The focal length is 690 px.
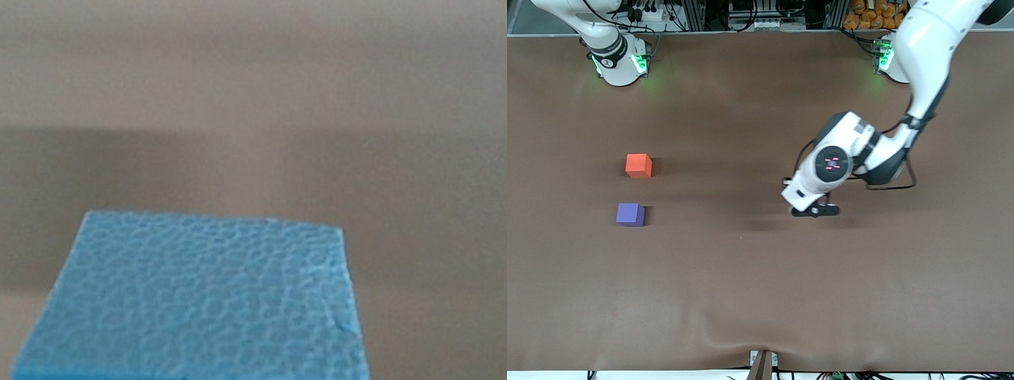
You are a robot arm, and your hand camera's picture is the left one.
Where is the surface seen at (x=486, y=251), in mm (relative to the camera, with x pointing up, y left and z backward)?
(-21, -83, -249)

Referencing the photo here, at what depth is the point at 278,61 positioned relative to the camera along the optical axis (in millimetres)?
215

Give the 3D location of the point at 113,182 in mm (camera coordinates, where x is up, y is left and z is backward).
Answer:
(3, 47, -233)

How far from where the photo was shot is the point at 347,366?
12.0cm

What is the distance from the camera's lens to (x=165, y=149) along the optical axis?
228 millimetres

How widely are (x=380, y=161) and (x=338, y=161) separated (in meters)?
0.01

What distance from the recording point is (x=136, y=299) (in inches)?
5.15

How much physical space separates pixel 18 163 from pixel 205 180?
6.2 cm

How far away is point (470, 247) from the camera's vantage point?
248mm

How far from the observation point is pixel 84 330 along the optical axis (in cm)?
12.1

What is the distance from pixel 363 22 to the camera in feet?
0.69

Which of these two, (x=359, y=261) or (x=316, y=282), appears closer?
(x=316, y=282)

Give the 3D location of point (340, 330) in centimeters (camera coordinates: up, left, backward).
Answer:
(-2.5, -1.6, -12.8)

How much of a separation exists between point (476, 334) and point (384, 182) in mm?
76

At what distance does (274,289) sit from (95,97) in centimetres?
10.9

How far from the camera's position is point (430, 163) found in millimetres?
233

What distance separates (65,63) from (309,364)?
135mm

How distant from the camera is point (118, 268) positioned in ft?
0.46

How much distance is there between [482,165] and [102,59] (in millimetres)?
130
